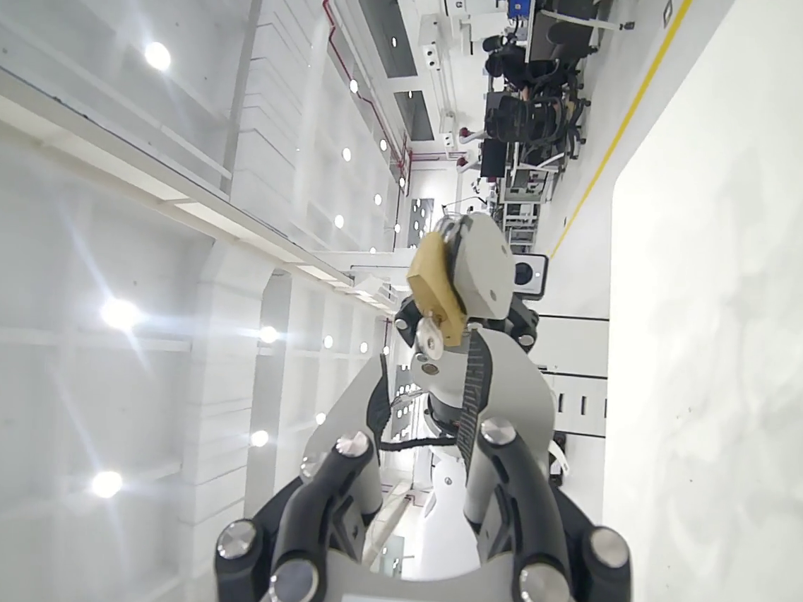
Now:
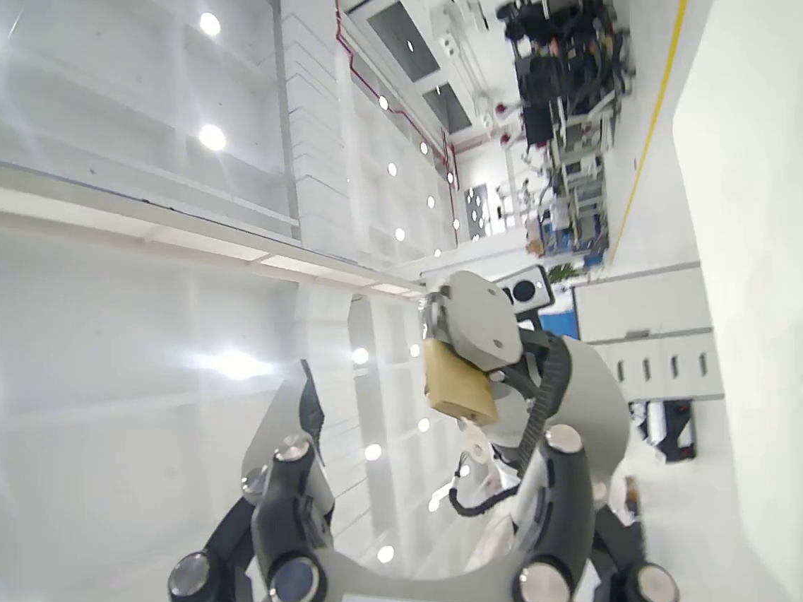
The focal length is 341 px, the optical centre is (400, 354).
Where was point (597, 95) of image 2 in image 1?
[549, 151]
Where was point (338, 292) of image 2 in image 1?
[259, 261]
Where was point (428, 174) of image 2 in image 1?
[381, 171]
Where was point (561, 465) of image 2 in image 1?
moved
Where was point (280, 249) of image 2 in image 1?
[202, 197]
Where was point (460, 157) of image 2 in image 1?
[416, 166]
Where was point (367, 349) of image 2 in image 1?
[277, 329]
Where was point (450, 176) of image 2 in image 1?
[402, 181]
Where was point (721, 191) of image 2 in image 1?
[647, 248]
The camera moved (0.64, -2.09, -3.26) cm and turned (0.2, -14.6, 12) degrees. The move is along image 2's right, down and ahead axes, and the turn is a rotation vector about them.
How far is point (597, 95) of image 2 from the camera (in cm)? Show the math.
Match in image 1: (549, 151)
Lens distortion: too large to triangulate
Estimated depth: about 360.5 cm
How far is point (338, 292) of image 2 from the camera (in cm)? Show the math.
Match in image 1: (259, 261)
Lens distortion: small
With the camera's turn undone = (259, 261) rotated by (-0.2, 14.6, -12) degrees = (338, 289)
Disparity in y = 289 - 292 = -3 px, too small to triangulate
Estimated depth: about 474.9 cm
